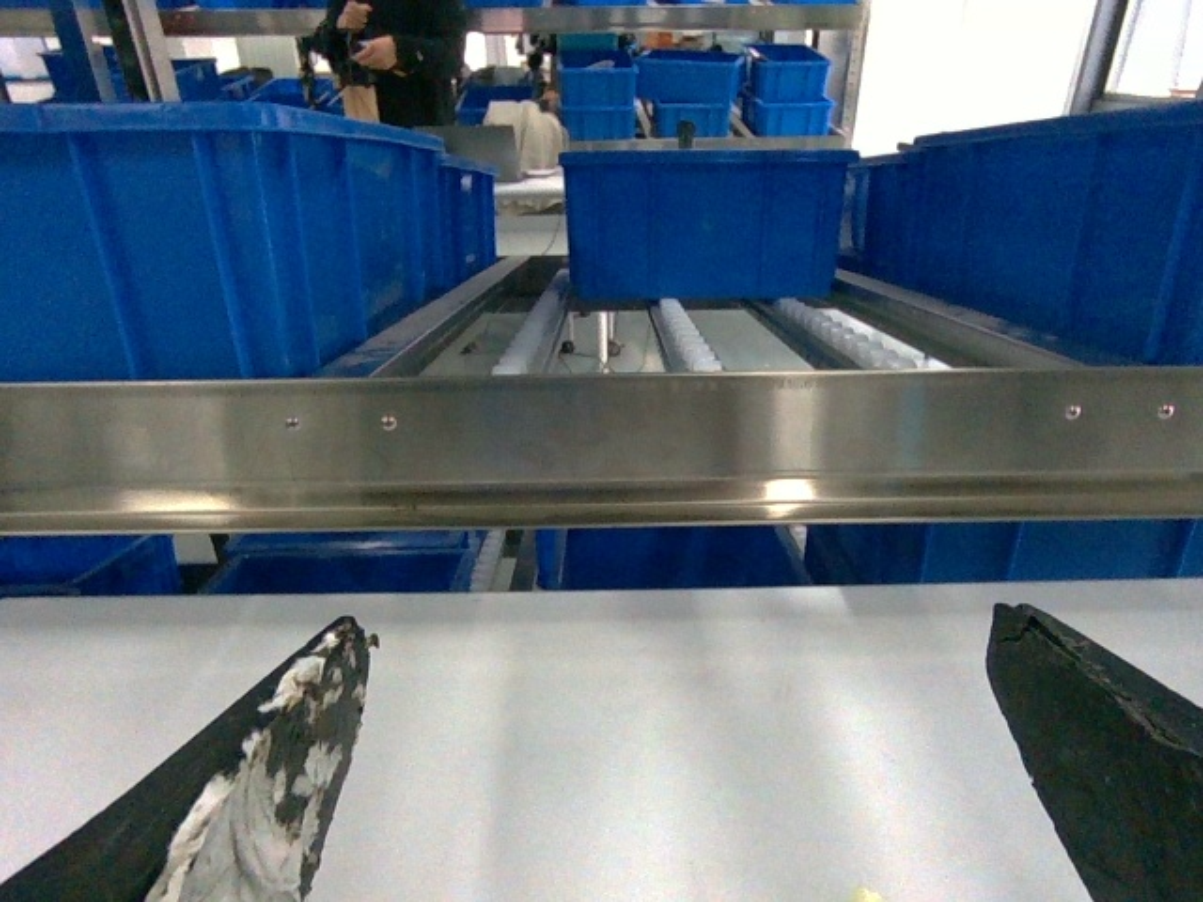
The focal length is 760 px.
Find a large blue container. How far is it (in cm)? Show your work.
Position in the image: (670, 224)
Edge pixels: (569, 226), (840, 223)
Apparent size = sqrt((840 - 569)^2 + (226 - 223)^2) = 271 px
Real size: about 31.9 cm
Depth = focal length * real size / apparent size = 760 * 31.9 / 271 = 89.5 cm
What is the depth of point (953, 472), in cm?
47.1
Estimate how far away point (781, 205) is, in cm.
88.5
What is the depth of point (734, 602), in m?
0.535
